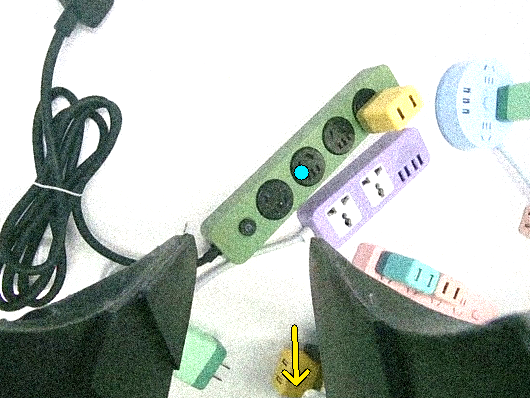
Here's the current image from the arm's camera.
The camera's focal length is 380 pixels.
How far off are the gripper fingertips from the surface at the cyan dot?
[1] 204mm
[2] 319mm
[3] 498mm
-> 1
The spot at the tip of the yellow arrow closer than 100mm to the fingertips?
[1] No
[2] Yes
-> 1
